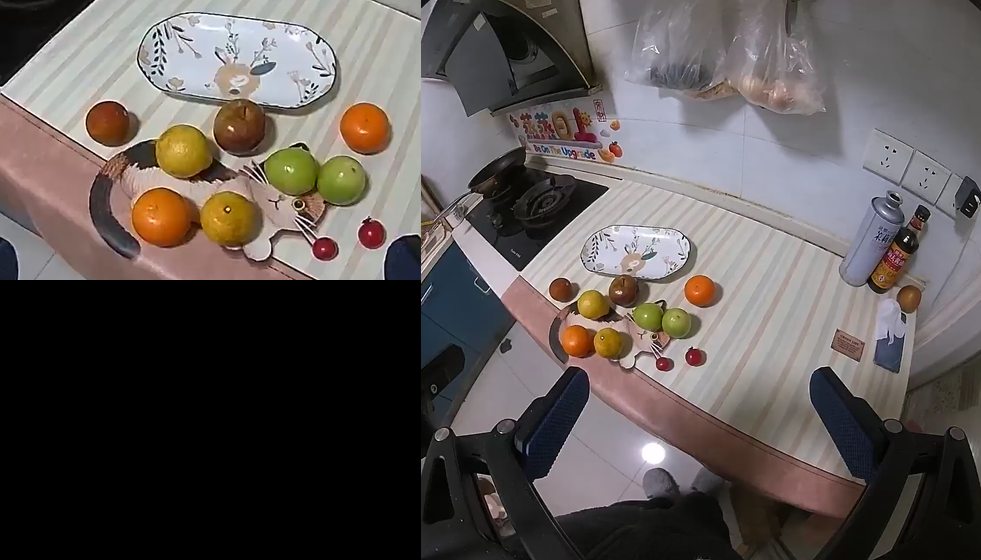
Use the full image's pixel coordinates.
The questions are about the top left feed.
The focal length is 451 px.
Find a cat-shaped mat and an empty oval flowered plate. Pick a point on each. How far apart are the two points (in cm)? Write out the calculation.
Cat-shaped mat: pixel (268, 206), depth ≈ 51.5 cm
Empty oval flowered plate: pixel (238, 60), depth ≈ 64.2 cm
Offset in the image plane ≈ 18.6 cm
Depth offset = 64.2 − 51.5 = 12.7 cm
Straight-line distance = √(offset in the image plane² + depth offset²) = √(18.6² + 12.7²) = 22.5 cm
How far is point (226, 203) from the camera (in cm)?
46.2
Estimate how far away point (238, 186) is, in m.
0.534
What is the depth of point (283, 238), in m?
0.491
